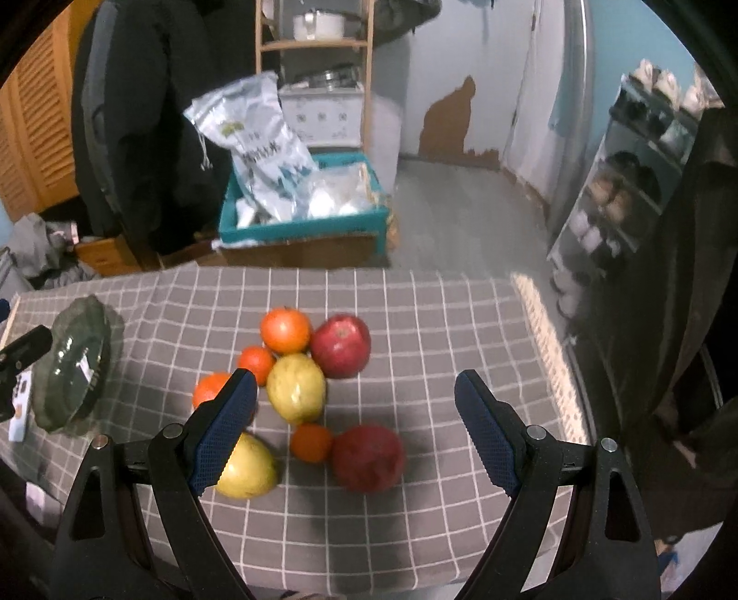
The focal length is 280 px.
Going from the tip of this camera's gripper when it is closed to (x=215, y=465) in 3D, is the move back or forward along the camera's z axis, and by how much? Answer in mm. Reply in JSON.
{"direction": "back", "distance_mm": 60}

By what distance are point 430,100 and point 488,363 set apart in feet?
4.968

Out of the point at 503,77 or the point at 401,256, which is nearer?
the point at 401,256

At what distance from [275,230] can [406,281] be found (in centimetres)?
28.3

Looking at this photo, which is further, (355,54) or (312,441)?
(355,54)

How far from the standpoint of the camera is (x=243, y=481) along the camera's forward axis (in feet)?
0.659

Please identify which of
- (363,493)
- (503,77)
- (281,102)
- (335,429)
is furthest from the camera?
(503,77)

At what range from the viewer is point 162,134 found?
45.4 centimetres

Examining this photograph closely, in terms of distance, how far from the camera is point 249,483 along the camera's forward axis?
203 millimetres

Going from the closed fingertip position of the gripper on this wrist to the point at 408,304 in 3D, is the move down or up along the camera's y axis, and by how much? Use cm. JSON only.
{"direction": "up", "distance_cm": 2.9}

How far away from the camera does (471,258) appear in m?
1.022

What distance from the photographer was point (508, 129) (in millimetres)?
1362

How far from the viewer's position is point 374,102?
2.910 feet

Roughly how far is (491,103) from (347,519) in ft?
6.157

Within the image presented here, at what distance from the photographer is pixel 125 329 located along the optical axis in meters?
0.332

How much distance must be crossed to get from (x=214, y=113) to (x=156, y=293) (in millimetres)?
361

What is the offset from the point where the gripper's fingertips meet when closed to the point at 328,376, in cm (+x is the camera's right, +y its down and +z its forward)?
(-3.4, 5.3, 18.9)

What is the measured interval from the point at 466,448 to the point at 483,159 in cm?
179.9

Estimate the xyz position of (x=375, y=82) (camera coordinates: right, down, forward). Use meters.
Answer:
(0.067, -0.788, 0.822)

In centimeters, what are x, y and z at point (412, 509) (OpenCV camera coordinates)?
(5.7, 21.7, 23.0)

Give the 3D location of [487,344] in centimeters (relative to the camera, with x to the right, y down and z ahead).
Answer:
(17.7, 6.2, 35.4)

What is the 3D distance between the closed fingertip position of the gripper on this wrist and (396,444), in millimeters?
150

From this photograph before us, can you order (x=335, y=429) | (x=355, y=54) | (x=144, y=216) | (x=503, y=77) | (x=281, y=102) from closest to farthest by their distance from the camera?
(x=335, y=429) < (x=144, y=216) < (x=281, y=102) < (x=355, y=54) < (x=503, y=77)

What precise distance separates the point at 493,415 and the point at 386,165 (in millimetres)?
1208

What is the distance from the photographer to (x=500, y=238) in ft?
3.671

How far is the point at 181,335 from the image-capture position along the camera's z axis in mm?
338

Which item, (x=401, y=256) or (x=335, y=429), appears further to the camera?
(x=401, y=256)
